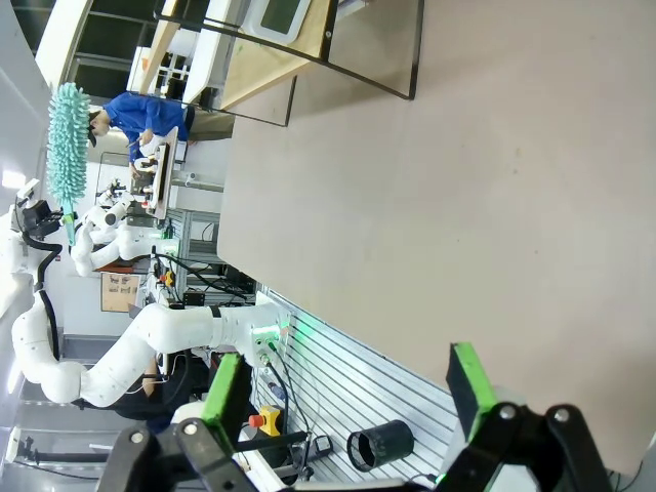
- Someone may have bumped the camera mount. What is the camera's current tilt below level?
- 34°.
